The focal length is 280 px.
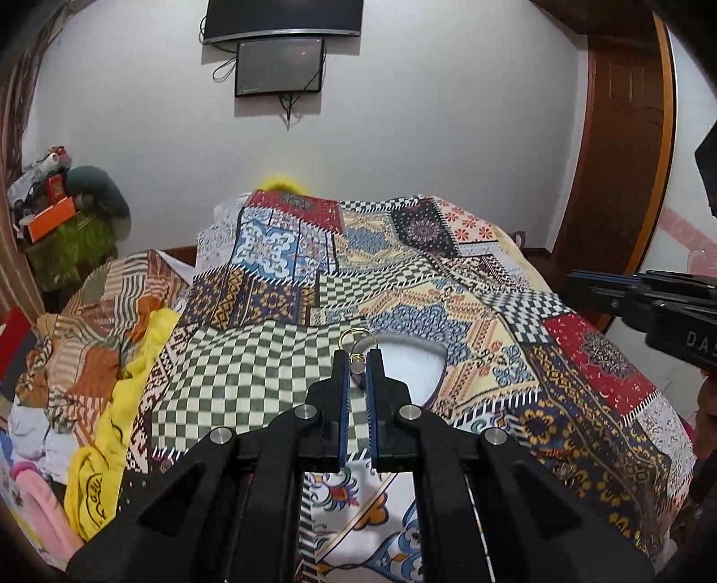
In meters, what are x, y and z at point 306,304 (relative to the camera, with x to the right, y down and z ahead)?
(-0.083, 0.025, 0.427)

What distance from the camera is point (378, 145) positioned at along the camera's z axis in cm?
126.8

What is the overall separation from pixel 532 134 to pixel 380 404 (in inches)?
78.78

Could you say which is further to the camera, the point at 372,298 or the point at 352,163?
the point at 352,163

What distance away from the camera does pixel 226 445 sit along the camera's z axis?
6.1 cm

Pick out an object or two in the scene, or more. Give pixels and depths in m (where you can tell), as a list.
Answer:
- patchwork bedspread (447, 286): 0.400 m
- bed (251, 359): 0.282 m
- gold ring (355, 336)
- heart-shaped tin (412, 372): 0.264 m

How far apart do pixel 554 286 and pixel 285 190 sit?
191.7cm

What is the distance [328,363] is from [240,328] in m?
0.139

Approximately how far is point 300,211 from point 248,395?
0.501 meters

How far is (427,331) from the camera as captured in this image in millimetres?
329

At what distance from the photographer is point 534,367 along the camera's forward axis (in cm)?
25.9

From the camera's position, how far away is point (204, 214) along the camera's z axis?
1.248m

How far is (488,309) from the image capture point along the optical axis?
33.5 cm

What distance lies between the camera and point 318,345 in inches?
12.64

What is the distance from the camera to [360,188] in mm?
1387

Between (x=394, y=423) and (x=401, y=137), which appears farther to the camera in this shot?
(x=401, y=137)

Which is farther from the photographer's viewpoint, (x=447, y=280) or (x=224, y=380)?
(x=447, y=280)

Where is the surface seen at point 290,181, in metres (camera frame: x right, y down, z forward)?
(-0.339, -0.530, 1.265)
